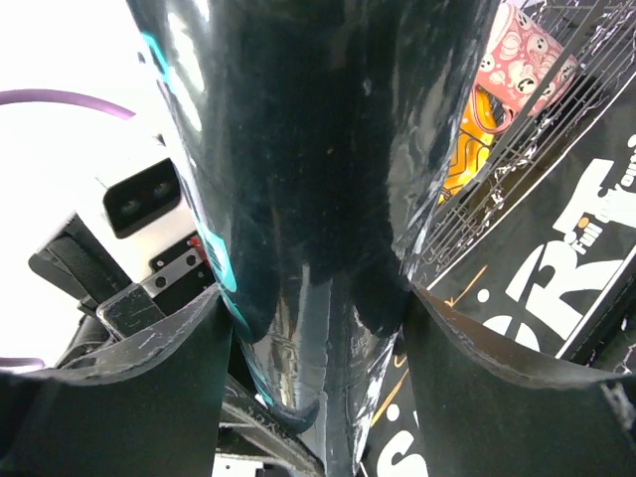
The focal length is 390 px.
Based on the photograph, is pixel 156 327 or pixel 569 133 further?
pixel 569 133

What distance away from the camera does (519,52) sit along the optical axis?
0.442 meters

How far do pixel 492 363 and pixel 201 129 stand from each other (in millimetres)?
70

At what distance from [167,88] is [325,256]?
44 millimetres

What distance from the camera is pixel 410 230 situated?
0.090 meters

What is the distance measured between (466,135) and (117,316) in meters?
0.520

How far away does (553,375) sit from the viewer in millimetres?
69

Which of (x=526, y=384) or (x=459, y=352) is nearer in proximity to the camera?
(x=526, y=384)

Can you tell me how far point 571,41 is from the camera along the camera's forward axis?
1.541ft

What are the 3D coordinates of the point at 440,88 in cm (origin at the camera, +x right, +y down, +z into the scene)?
(2.0, -2.6, 6.4)

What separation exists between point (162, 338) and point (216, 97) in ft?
0.200

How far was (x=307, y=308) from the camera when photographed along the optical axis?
9.8cm

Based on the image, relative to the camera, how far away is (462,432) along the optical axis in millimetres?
87

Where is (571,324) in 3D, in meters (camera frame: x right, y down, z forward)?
(0.232, 0.076, 0.357)

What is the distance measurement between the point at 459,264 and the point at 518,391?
50.7 cm

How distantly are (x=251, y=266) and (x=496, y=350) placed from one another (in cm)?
5.7

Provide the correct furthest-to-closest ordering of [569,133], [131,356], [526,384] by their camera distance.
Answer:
[569,133], [131,356], [526,384]

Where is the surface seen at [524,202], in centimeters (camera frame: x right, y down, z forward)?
(25.3, -5.1, 48.4)

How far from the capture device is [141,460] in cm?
7.1

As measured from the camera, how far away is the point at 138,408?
70 mm

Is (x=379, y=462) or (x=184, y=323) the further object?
(x=379, y=462)

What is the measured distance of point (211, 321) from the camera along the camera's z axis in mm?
113

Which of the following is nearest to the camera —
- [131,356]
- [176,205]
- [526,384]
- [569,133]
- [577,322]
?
[526,384]
